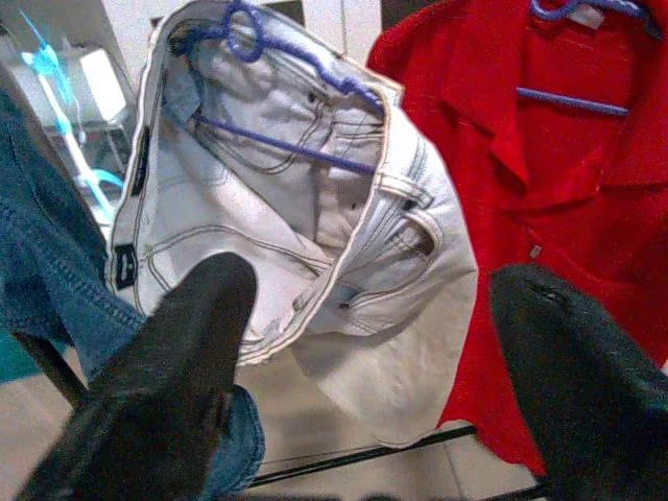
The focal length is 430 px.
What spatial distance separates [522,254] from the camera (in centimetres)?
45.5

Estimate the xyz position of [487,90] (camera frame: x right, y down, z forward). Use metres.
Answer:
(0.139, -0.148, 0.390)

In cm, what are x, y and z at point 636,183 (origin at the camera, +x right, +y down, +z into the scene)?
(24.0, -5.4, 33.8)

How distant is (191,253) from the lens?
46.7 centimetres

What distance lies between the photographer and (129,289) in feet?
1.173

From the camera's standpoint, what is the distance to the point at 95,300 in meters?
0.238

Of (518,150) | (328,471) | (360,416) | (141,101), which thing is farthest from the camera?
(328,471)

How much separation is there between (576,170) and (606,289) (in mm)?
117

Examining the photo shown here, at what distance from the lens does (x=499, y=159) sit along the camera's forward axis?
415mm

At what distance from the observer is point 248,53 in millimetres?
333

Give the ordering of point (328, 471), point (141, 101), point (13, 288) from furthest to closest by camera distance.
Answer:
point (328, 471), point (141, 101), point (13, 288)

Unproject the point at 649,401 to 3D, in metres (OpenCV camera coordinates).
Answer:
(0.044, 0.021, 0.060)

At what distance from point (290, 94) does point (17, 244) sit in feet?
0.718

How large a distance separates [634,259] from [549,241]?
0.076 m

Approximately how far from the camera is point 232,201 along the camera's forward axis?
45.6 centimetres

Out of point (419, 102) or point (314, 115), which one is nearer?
point (314, 115)

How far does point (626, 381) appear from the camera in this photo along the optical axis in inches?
2.46

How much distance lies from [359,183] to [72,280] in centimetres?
20.6

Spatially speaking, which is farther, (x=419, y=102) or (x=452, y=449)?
(x=452, y=449)

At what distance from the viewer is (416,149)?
0.894 ft

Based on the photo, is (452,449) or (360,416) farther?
(452,449)

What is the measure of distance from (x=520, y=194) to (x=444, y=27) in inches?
6.99

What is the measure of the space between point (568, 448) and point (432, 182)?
0.225 m
